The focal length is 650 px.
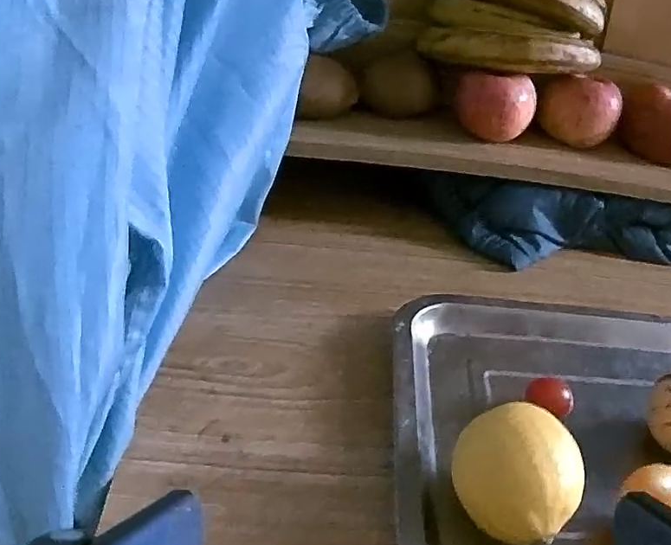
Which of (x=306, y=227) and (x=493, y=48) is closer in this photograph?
(x=493, y=48)

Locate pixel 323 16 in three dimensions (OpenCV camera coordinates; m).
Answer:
(-0.012, -0.186, 0.440)

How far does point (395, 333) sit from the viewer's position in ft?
1.157

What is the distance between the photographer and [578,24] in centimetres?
43.1

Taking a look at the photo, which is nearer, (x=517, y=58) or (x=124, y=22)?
(x=124, y=22)

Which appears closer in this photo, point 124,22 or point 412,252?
point 124,22

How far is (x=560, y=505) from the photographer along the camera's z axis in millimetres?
229

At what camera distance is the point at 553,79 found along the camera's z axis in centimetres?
45.8

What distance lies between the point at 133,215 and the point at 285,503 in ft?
0.466

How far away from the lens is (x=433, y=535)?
0.253 meters

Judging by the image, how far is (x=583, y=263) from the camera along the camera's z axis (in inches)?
18.13

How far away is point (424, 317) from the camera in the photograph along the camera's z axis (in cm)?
36.7

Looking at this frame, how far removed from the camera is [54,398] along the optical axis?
0.230 meters

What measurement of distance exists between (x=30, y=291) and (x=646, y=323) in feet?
1.139

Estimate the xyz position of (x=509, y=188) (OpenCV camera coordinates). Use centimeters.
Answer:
(12.4, -6.2, 44.8)

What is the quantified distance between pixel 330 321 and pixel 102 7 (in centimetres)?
22.5

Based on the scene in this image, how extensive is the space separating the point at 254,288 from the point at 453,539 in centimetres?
20.5

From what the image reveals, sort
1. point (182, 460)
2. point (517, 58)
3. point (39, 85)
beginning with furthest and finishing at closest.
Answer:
1. point (517, 58)
2. point (182, 460)
3. point (39, 85)

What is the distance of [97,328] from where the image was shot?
0.240m

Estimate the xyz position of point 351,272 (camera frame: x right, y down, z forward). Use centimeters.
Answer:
(1.1, 0.0, 42.4)

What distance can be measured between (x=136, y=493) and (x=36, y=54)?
0.617ft

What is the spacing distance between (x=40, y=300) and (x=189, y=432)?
0.107 metres

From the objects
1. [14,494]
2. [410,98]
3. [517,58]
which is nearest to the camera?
[14,494]
